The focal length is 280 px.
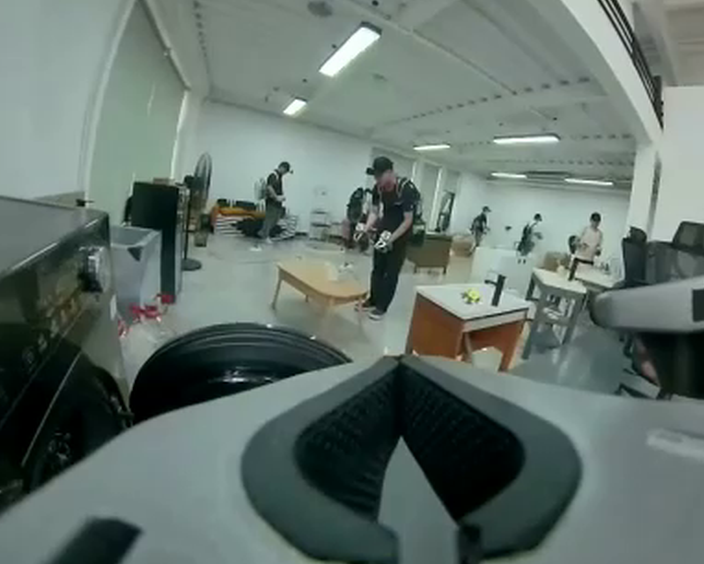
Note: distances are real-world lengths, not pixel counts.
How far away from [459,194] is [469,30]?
3.639 meters

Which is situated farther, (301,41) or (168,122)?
(168,122)

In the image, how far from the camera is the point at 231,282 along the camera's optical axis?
3.213m

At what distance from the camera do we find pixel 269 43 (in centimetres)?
261.3

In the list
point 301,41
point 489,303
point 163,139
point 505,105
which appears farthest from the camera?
point 163,139

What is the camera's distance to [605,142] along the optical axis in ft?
9.728

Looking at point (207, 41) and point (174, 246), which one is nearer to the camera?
point (174, 246)

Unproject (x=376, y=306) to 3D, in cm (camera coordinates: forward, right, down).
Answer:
(296.9, 25.9, 26.7)

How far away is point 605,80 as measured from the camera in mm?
1376

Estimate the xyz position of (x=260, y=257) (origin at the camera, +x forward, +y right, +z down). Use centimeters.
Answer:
(435.6, -143.9, -36.4)

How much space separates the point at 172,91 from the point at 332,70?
8.470ft

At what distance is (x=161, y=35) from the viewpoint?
1972 mm

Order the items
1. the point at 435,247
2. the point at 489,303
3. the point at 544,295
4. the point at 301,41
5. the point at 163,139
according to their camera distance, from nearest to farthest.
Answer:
the point at 489,303
the point at 544,295
the point at 301,41
the point at 163,139
the point at 435,247

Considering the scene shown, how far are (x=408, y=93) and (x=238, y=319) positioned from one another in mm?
3727

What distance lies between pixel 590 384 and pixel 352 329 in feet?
6.452

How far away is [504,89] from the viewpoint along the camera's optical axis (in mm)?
2511

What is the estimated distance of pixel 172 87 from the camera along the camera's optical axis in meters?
3.128

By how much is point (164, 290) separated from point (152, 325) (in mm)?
1493

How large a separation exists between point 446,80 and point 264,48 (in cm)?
242.4

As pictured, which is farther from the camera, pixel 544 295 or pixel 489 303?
pixel 544 295

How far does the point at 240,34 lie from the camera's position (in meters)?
2.451

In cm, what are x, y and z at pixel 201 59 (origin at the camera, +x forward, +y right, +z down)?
(322.0, -244.3, -322.0)

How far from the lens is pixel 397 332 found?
268.2 cm
